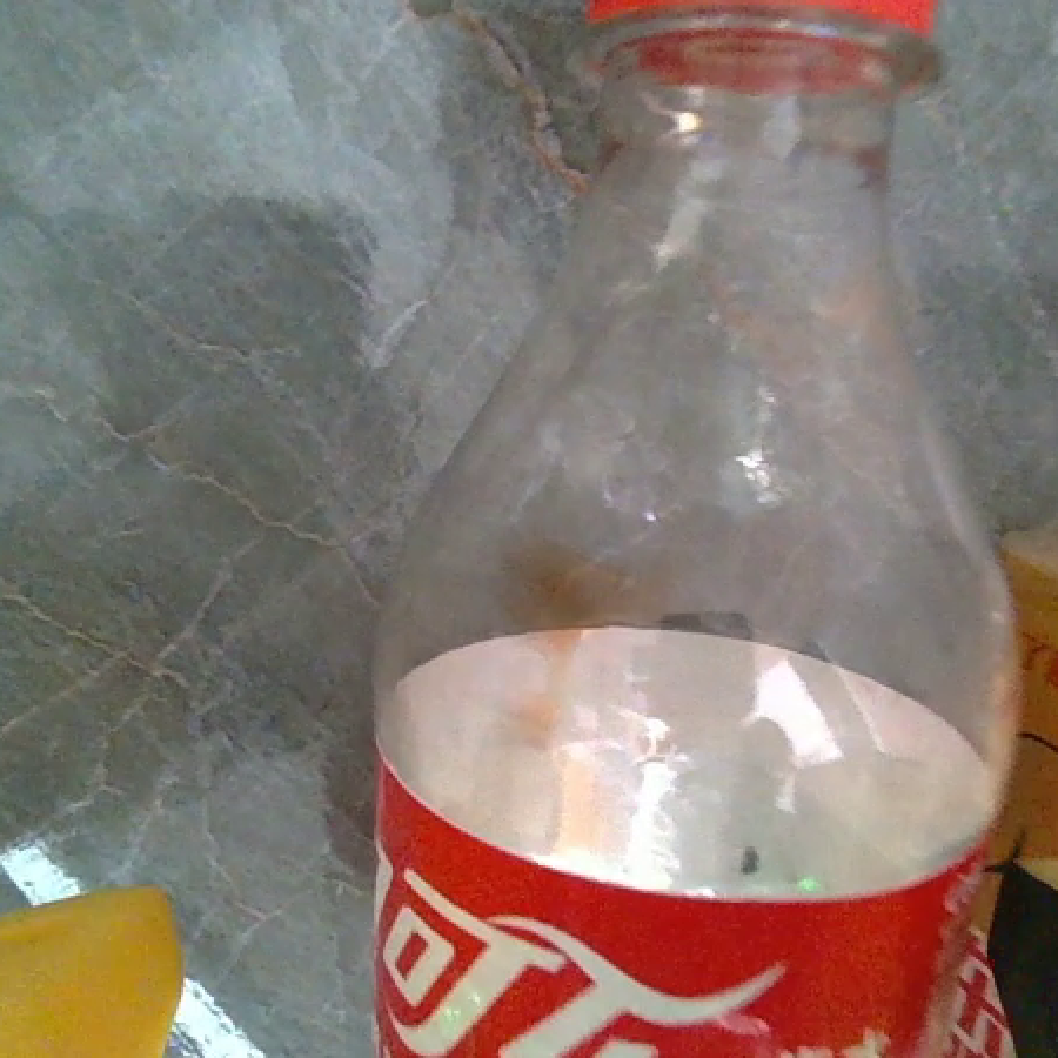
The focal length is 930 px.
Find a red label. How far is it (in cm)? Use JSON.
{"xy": [546, 998], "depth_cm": 8.0}
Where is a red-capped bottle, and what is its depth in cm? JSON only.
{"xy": [755, 722], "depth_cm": 7.9}
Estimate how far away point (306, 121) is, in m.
0.10
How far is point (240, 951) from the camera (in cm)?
12.2
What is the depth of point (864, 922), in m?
0.08
